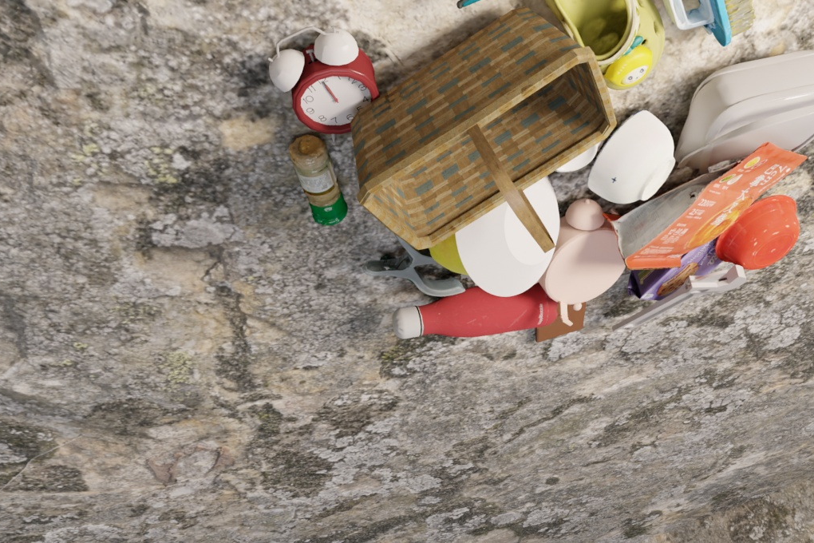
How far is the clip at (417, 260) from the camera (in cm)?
97.9
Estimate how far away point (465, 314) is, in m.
1.014
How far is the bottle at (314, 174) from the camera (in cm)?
80.5
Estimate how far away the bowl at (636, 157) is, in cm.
85.7
